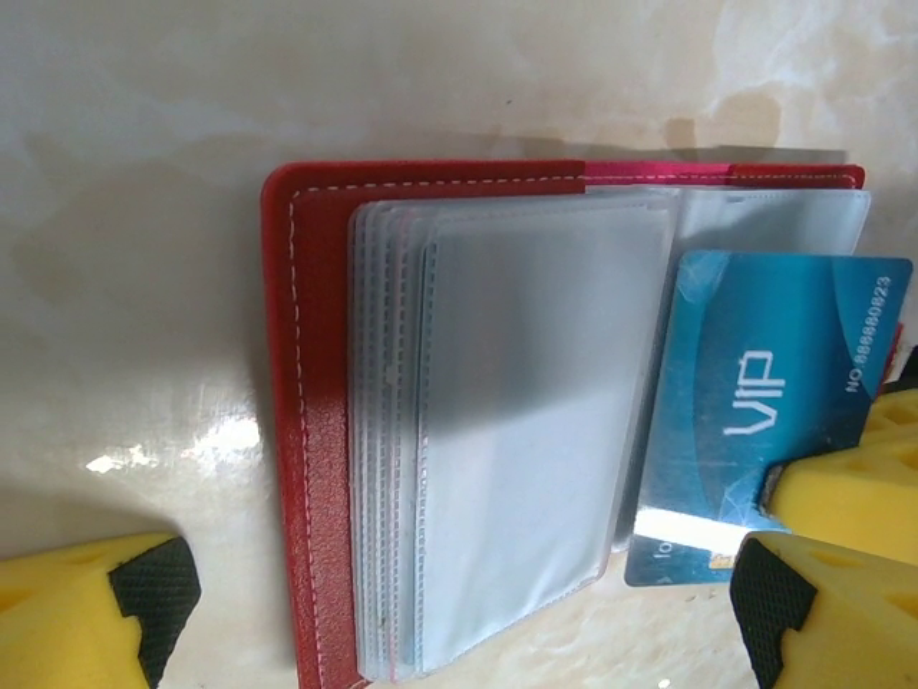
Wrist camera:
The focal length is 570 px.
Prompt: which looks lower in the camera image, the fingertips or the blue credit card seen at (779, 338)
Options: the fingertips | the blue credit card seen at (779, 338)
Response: the fingertips

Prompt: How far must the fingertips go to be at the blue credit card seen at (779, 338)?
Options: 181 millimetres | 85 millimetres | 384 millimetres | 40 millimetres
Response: 85 millimetres

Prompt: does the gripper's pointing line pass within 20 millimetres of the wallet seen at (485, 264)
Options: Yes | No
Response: No

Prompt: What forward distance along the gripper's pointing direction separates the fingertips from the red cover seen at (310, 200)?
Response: 12 millimetres

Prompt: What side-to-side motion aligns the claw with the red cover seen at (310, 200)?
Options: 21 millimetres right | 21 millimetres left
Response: 21 millimetres left

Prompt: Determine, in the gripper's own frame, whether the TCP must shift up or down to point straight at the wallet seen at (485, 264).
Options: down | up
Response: up

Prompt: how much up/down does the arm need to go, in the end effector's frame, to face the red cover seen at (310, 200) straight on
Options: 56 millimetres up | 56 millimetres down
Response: 56 millimetres up

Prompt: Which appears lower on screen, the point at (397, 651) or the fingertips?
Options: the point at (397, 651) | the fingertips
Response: the point at (397, 651)

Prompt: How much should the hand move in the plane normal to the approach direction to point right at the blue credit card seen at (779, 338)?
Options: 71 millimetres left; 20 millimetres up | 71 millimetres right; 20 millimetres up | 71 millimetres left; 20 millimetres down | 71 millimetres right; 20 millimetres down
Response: 71 millimetres right; 20 millimetres up

